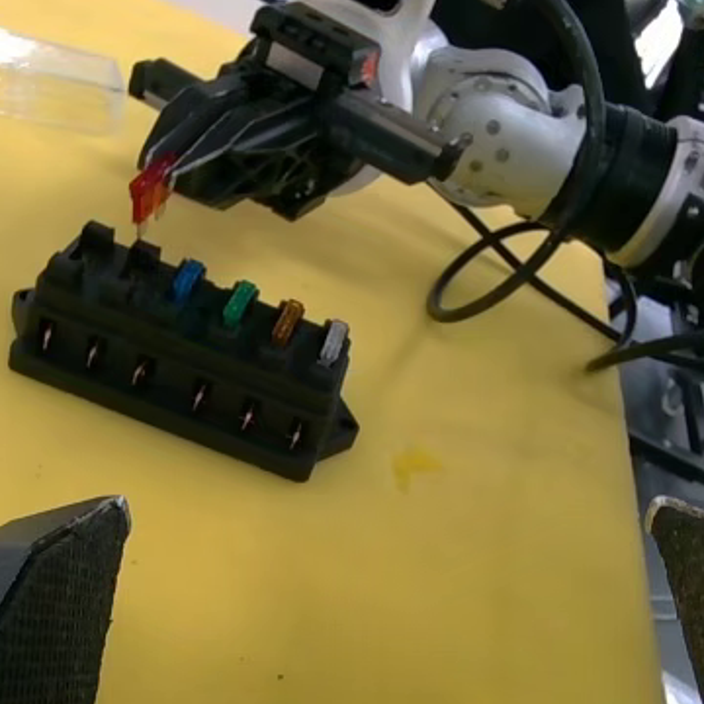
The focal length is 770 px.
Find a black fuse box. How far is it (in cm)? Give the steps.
Position in the image: (128, 331)
Endpoints: (34, 288), (350, 414)
Size in the image = √((350 - 34)² + (414 - 288)²) = 340 px
Real size ≈ 10.4 cm
Depth = focal length × real size / size in the image = 770 × 10.4 / 340 = 23.6 cm
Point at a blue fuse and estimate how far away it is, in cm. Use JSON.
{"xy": [188, 276], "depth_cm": 22.8}
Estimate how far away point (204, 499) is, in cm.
21.9
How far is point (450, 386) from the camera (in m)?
0.306
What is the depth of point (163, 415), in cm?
22.6
